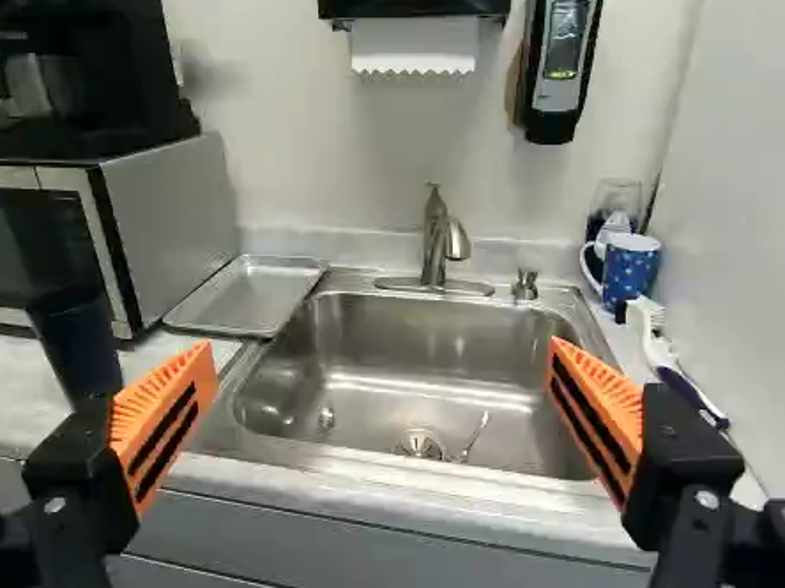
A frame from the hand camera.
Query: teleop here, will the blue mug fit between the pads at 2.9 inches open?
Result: no
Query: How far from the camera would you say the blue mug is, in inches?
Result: about 30.0 inches
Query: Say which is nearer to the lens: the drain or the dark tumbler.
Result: the dark tumbler
